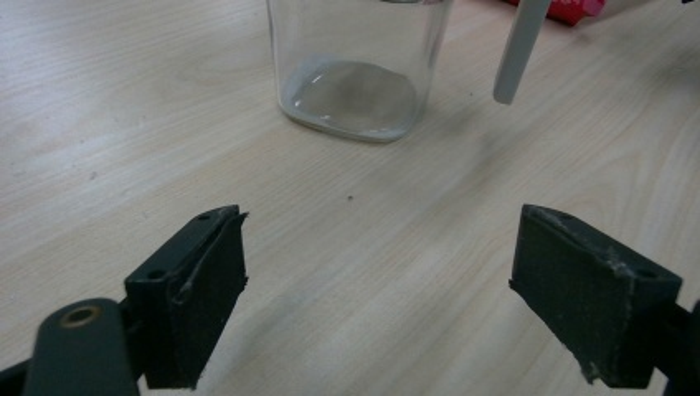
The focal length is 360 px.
[request] Who's closer to the camera, pixel (96, 20) or pixel (151, 132)?
[reply] Pixel (151, 132)
[request] What is the true 3D distance from pixel (284, 84) to pixel (139, 306)? Measure in centimetres.
[reply] 13.3 centimeters
[request] Depth estimate for pixel (139, 306), please. Measure in centimetres.
[reply] 6.1 centimeters
